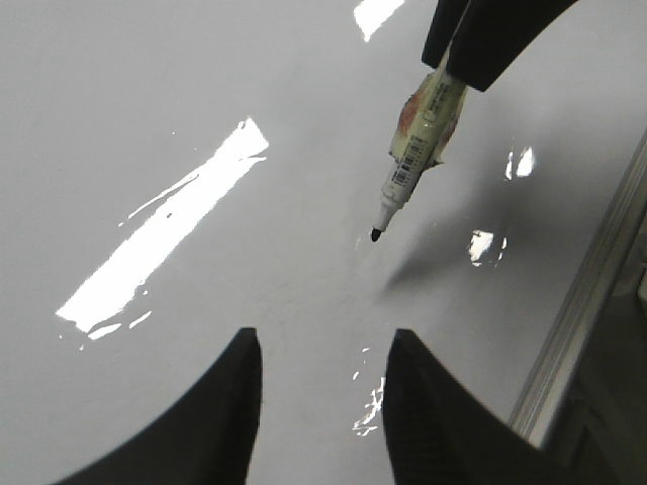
Is the surface at (x=505, y=399) at less than 12 cm from the camera? Return a boolean.
False

How far apart, point to point, are the surface at (x=99, y=77) and the surface at (x=505, y=399), in cm? Digits only.
30.6

how much deeper in the frame is the surface at (x=396, y=107) than the surface at (x=112, y=216)
Measure in cm. Digits only.
5.5

the depth at the surface at (x=99, y=77), in cm? Digits only.
32.1

Is it the case that the surface at (x=247, y=398) is closer to the camera than the surface at (x=198, y=275)? Return a boolean.
True

What is the depth value of the surface at (x=619, y=87), in cm? Digits only.
36.3

How far is the surface at (x=198, y=275) located from the surface at (x=247, y=398), in cm? Digits only.
18.4

